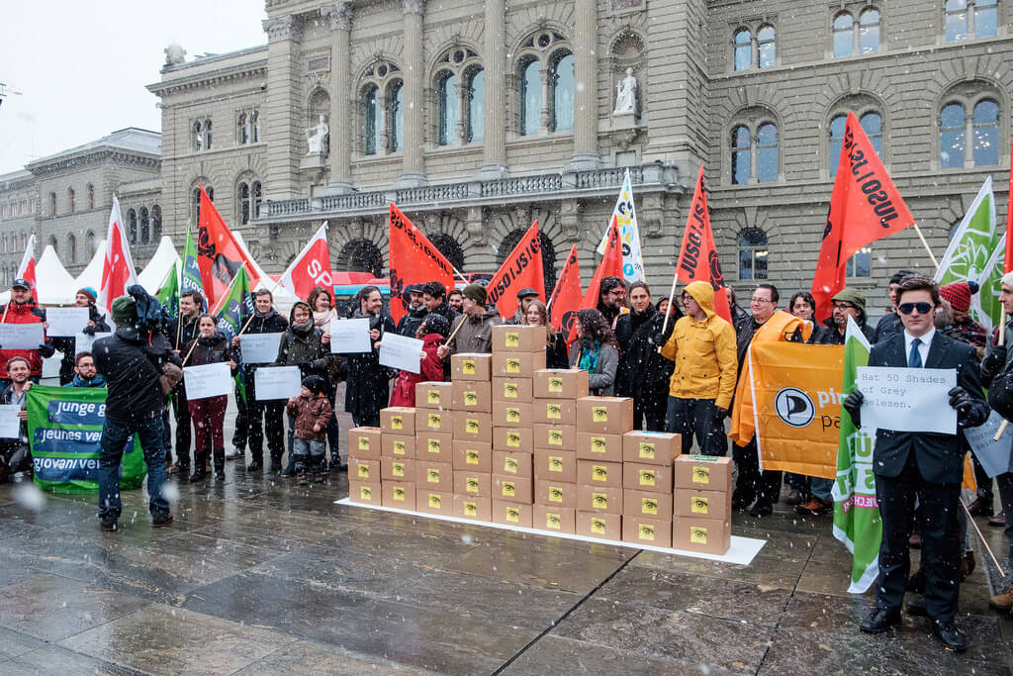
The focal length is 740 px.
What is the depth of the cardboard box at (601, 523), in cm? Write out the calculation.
Endpoints: (575, 523), (621, 528)
True span: about 36.7 cm
Apparent span = sqrt((621 - 575)^2 + (528 - 523)^2) = 46 px
Depth = focal length * true span / apparent span = 740 * 36.7 / 46 = 590.4 cm
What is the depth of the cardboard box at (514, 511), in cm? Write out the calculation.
Endpoints: (491, 510), (533, 516)
True span: about 35.4 cm
Apparent span = sqrt((533 - 491)^2 + (516 - 510)^2) = 42 px
Depth = focal length * true span / apparent span = 740 * 35.4 / 42 = 623.7 cm
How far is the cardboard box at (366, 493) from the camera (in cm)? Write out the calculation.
Endpoints: (348, 493), (381, 493)
True span: about 31.4 cm
Apparent span = 381 - 348 = 33 px
Depth = focal length * true span / apparent span = 740 * 31.4 / 33 = 704.1 cm
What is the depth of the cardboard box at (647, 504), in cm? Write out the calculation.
Endpoints: (623, 502), (672, 507)
True span: about 38.4 cm
Apparent span = sqrt((672 - 623)^2 + (507 - 502)^2) = 49 px
Depth = focal length * true span / apparent span = 740 * 38.4 / 49 = 579.9 cm
